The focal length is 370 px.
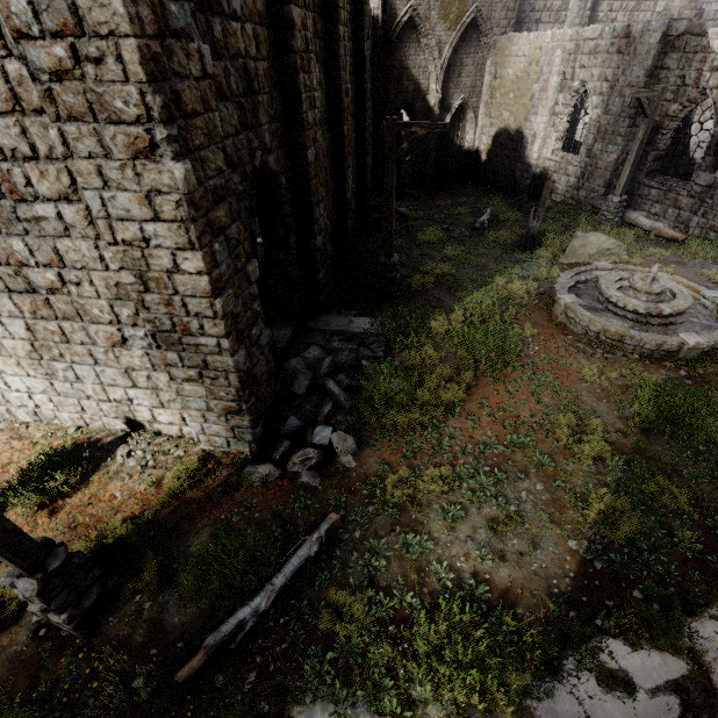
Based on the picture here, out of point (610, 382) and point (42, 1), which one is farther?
point (610, 382)

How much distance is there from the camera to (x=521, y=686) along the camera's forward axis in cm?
425

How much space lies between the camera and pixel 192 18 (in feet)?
13.8

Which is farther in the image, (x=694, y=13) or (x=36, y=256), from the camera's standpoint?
(x=694, y=13)

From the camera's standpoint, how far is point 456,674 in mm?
4133

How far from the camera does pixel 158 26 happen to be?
3.69 meters

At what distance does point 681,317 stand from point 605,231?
6.24 meters

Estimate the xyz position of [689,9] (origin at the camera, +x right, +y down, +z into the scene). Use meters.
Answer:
(21.05, -22.20, 23.77)

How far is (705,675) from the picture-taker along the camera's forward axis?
4.18 metres

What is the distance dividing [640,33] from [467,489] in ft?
61.9

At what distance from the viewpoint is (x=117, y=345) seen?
250 inches

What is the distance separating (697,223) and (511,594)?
16230mm

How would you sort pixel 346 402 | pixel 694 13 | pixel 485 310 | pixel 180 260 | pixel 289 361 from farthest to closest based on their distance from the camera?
1. pixel 694 13
2. pixel 485 310
3. pixel 289 361
4. pixel 346 402
5. pixel 180 260

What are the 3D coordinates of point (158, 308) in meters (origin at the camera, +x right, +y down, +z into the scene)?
(-2.85, -0.71, 5.32)

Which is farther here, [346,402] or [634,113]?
[634,113]

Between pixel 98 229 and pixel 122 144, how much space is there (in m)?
1.50

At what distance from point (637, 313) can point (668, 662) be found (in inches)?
303

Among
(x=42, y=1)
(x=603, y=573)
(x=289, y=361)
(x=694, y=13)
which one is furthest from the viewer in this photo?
(x=694, y=13)

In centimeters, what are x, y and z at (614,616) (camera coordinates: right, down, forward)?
(331, 334, 475)

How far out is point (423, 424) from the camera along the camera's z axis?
24.3ft

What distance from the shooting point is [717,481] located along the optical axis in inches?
238

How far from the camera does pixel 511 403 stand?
25.3 feet

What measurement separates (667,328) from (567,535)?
643 centimetres
